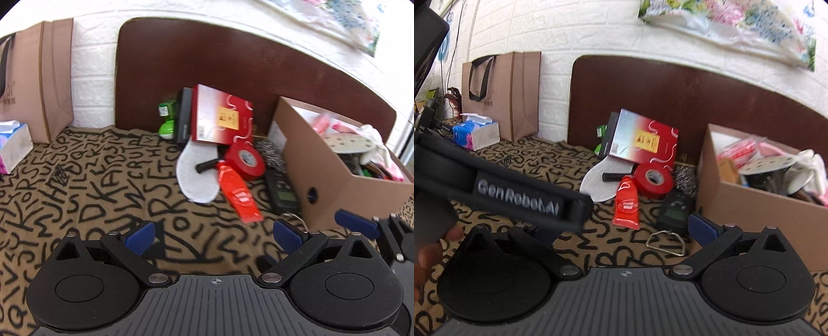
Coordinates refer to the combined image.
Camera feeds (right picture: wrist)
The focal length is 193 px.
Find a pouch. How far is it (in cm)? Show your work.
Location: (627, 204)
Edge pixels: (614, 202), (638, 202)
Span in pixels = 638 − 614 = 24 px
True span ≈ 3.6 cm
Distance from the camera = focal length × true span ÷ span in pixels = 193 × 3.6 ÷ 24 = 29.0 cm
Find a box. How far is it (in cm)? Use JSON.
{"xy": [750, 207], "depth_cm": 16.4}
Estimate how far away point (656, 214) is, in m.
0.290
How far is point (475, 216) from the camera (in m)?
0.218
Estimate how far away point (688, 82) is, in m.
0.382
